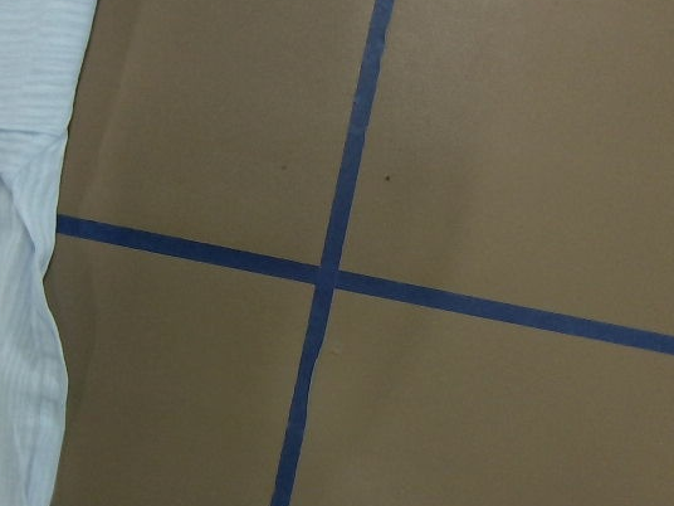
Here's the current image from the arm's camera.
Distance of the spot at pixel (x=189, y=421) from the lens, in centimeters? ~29.5 centimeters
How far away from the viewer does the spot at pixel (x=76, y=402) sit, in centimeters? ~29.2 centimeters
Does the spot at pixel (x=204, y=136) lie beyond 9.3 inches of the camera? yes
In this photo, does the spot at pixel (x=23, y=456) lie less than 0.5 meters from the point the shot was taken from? yes
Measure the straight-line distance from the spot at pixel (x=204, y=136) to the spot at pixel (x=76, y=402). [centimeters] ~15.1 centimeters
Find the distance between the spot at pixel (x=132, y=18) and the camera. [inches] ~11.7 inches
